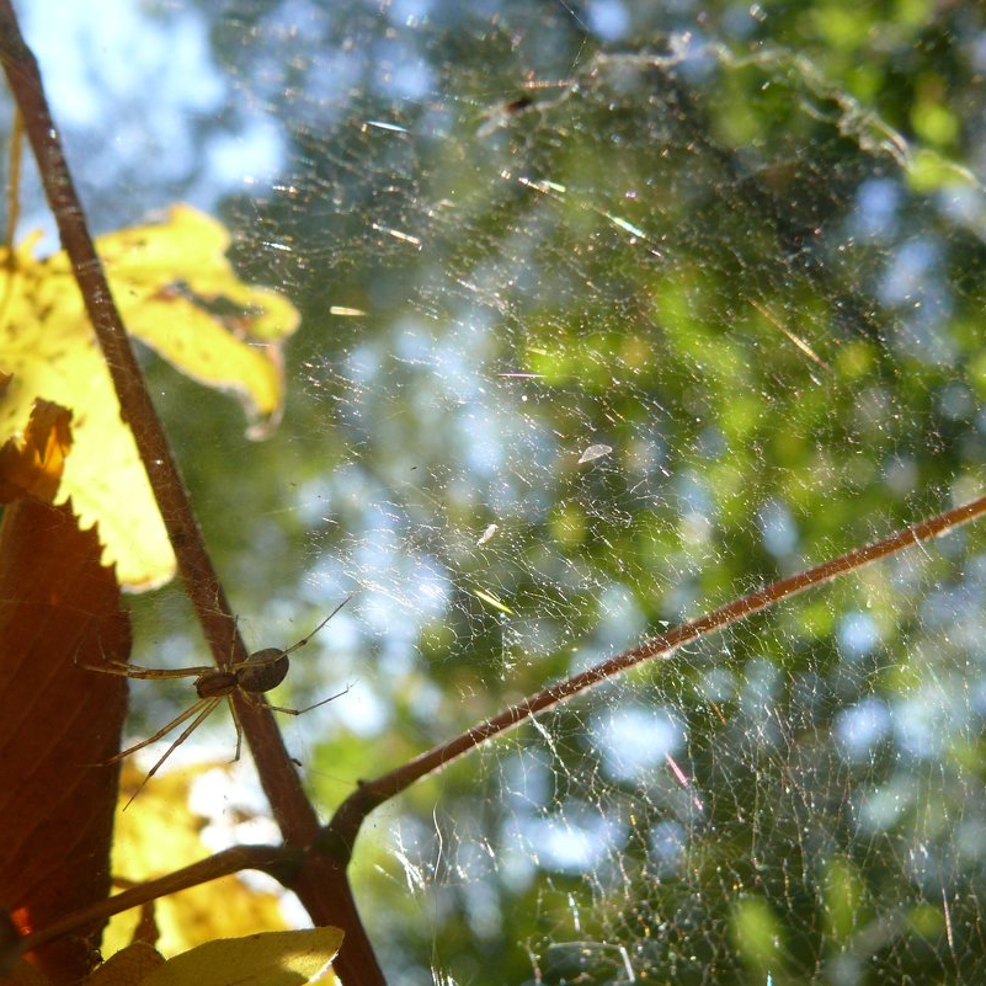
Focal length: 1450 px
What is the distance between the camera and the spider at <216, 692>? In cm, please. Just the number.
10.4
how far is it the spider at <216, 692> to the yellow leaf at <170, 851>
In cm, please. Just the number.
1.5
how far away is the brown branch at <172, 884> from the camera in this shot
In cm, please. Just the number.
8.8
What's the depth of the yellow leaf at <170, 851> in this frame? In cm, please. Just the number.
11.0
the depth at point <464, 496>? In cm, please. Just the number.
13.9
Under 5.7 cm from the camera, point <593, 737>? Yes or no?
No.
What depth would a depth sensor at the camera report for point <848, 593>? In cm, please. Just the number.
13.9
